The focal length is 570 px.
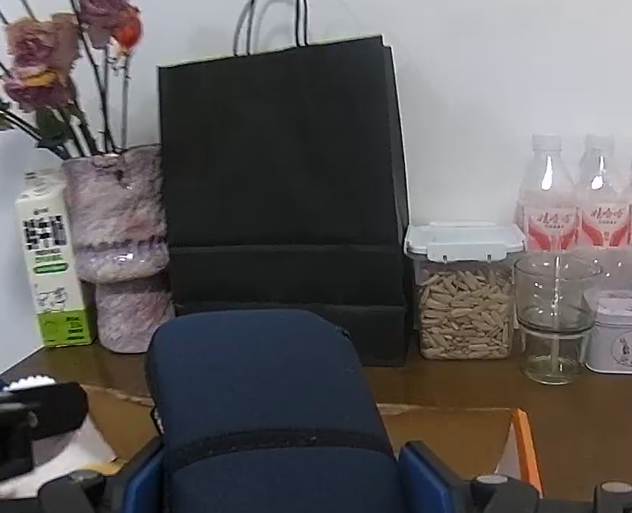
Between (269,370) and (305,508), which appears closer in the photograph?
(305,508)

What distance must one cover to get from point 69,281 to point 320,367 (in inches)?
24.56

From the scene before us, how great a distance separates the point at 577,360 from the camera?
508 mm

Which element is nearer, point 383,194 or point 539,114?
point 383,194

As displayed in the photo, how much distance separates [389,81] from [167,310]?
372 mm

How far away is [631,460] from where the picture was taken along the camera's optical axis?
1.194ft

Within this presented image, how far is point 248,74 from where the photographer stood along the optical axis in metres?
0.56

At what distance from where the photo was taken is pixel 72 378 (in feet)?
1.96

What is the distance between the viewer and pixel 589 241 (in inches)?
21.98

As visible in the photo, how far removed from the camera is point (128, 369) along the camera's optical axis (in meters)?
0.61

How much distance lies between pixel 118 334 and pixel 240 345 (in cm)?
56.1

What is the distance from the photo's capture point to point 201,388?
13.3cm

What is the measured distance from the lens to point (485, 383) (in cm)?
51.8

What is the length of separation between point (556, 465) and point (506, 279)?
0.686 ft

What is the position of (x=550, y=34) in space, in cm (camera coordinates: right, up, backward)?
(26.1, 25.2, -56.8)

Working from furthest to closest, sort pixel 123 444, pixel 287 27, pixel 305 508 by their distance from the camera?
pixel 287 27
pixel 123 444
pixel 305 508

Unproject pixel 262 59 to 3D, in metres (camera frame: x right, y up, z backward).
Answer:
(-0.051, 0.199, -0.552)

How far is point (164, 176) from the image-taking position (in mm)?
601

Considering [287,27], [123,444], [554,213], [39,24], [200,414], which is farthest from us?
[287,27]

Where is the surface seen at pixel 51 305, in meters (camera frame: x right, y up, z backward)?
(-0.343, -0.059, -0.686)

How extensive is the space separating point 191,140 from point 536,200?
369 mm

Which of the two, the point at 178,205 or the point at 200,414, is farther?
the point at 178,205

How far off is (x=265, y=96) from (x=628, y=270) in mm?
418
